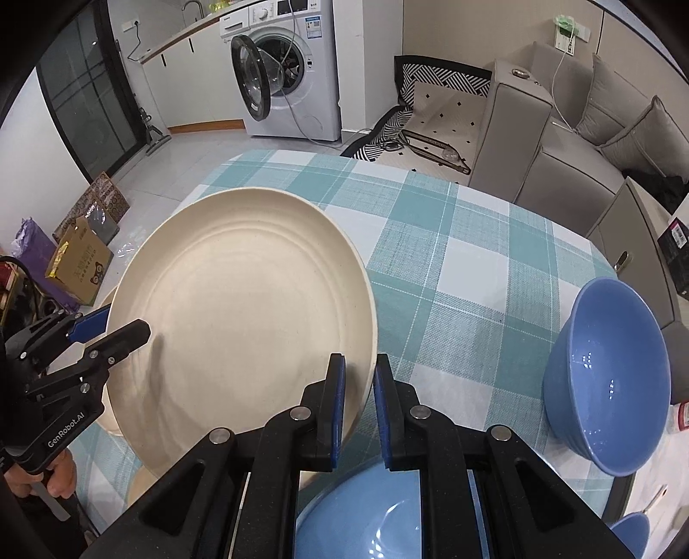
Looking through the camera, the point at (505, 413) is about nineteen centimetres away.
Measured in 3D, the distance from the point at (446, 378) to the point at (501, 342) is seven centimetres.
Between the point at (186, 350) and the point at (446, 378), the object deeper in the scene is the point at (446, 378).
From the viewpoint of this photo, the point at (173, 274) is seventeen centimetres away.
The direct distance between the point at (186, 350) and the point at (173, 274) works out to six centimetres.
Out of the point at (349, 420) and the point at (252, 438), the one further from the camera is the point at (349, 420).
Measured from the camera, the point at (501, 342) is twenty-two centimetres away.
